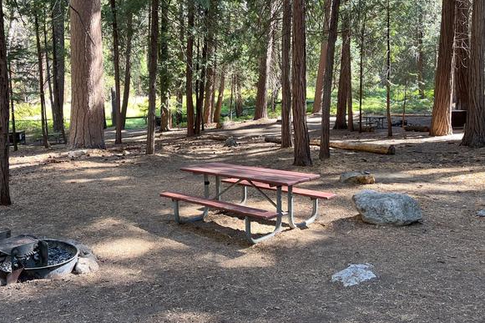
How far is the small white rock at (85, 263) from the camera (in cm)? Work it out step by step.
Edges: (74, 267), (99, 267)
True size ≈ 25.2 cm
Apparent size = 99 - 74 = 25 px
Focal length ≈ 440 px
Distance from the camera = focal length · true size / apparent size = 440 · 25.2 / 25 = 443.5 cm
